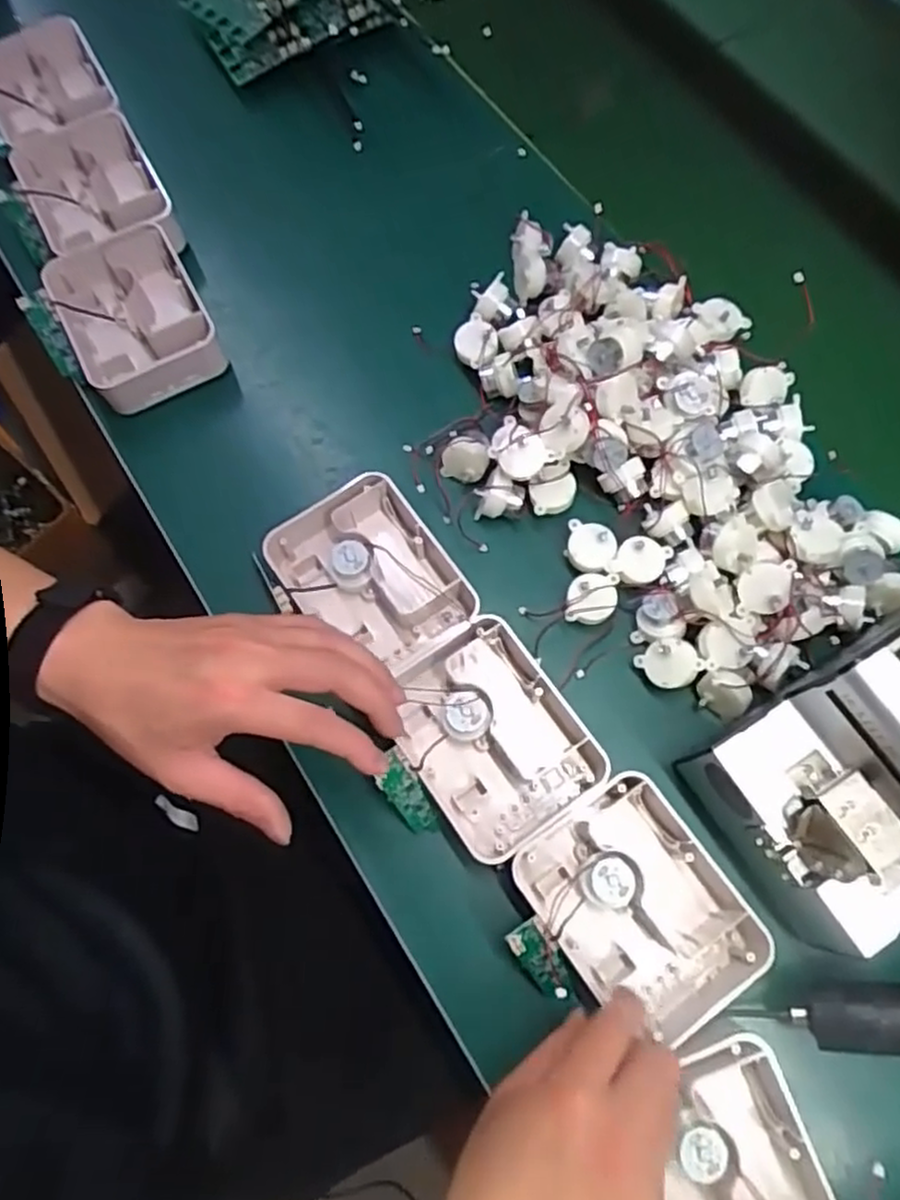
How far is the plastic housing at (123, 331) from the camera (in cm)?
56.2
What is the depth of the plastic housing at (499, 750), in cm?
45.9
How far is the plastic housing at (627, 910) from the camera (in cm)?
42.9
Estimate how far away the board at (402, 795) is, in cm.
44.6
